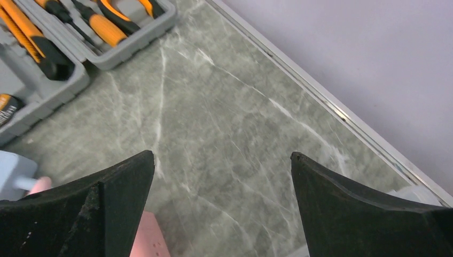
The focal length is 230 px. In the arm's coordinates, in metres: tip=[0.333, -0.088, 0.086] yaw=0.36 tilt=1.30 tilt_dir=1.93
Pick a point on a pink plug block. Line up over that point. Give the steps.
Pink plug block: pixel (150, 246)
Where the gripper would land: (225, 182)
Error right in the image ≈ -0.050 m
Error up in the image ≈ -0.054 m
Image right, in the arm's axes = (cos(yaw), sin(yaw)) = (cos(0.36), sin(0.36)) = (0.936, 0.352)
Image up, in the arm's axes = (-sin(yaw), cos(yaw)) = (-0.352, 0.936)
Move = error right × image right + error up × image up = -0.050 × (0.936, 0.352) + (-0.054) × (-0.352, 0.936) = (-0.028, -0.068) m
Target = tip + move = (0.333, -0.088) + (-0.028, -0.068) = (0.305, -0.156) m
Distance to move = √((-0.028)² + (-0.068)²) = 0.074 m
Already lined up (within 0.02 m)? 0.074 ≥ 0.02, so no
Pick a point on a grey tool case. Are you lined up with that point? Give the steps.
Grey tool case: pixel (44, 93)
Where the gripper would land: (225, 182)
Error right in the image ≈ -0.197 m
Error up in the image ≈ 0.091 m
Image right, in the arm's axes = (cos(yaw), sin(yaw)) = (cos(0.36), sin(0.36)) = (0.936, 0.352)
Image up, in the arm's axes = (-sin(yaw), cos(yaw)) = (-0.352, 0.936)
Move = error right × image right + error up × image up = -0.197 × (0.936, 0.352) + 0.091 × (-0.352, 0.936) = (-0.216, 0.016) m
Target = tip + move = (0.333, -0.088) + (-0.216, 0.016) = (0.117, -0.072) m
Distance to move = √((-0.216)² + 0.016²) = 0.217 m
Lined up (within 0.02 m)? 0.217 ≥ 0.02, so no
